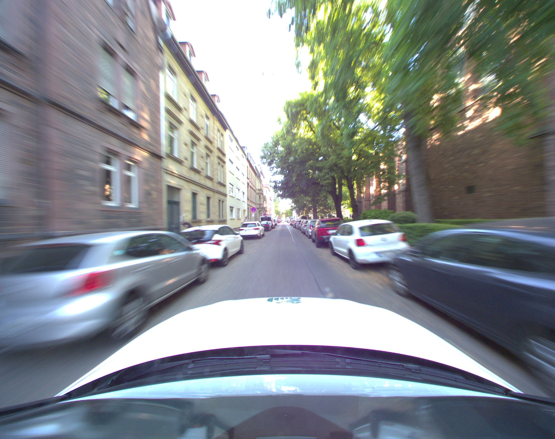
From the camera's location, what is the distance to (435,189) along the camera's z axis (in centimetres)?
1820

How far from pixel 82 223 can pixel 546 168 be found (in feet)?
61.5

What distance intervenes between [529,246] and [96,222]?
972 centimetres

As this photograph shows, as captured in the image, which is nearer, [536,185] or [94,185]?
[94,185]

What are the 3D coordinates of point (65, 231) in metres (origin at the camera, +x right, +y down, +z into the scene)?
(-6.06, 0.36, 5.82)

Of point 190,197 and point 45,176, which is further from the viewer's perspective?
point 190,197

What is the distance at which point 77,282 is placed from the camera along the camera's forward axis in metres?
2.44

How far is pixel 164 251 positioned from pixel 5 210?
4.30 meters

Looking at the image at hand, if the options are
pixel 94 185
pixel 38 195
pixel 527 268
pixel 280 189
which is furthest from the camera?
pixel 280 189

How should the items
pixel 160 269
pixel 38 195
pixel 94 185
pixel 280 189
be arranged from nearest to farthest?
pixel 160 269, pixel 38 195, pixel 94 185, pixel 280 189

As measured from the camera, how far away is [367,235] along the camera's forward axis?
617cm

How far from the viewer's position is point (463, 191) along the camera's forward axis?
1533 cm

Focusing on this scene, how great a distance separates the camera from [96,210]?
6.83m

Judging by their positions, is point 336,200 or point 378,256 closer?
point 378,256

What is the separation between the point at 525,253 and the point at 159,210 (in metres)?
11.8

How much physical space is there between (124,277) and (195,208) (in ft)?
43.6

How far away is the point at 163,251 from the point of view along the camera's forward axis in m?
3.85

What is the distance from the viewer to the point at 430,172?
1874 cm

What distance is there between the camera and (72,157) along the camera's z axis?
20.0 ft

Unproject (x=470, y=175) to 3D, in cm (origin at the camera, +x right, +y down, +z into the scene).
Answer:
(1344, -304, 1478)

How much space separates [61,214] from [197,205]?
9894mm

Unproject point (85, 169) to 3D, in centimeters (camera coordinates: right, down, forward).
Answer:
(-611, -149, 649)

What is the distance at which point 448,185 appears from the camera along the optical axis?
1669 centimetres
